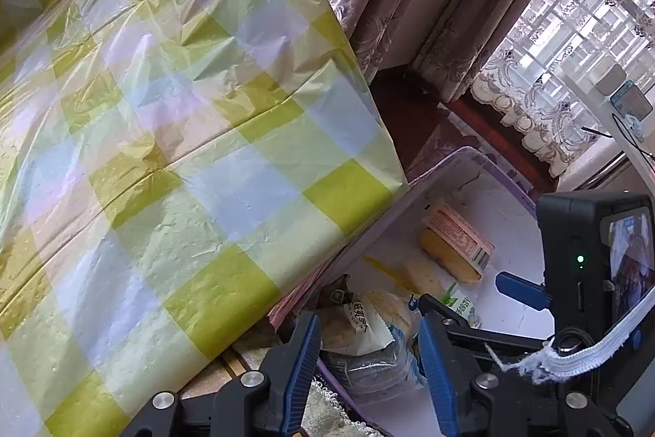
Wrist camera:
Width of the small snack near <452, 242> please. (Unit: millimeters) 64
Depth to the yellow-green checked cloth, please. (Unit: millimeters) 181
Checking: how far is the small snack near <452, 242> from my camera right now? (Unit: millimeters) 364
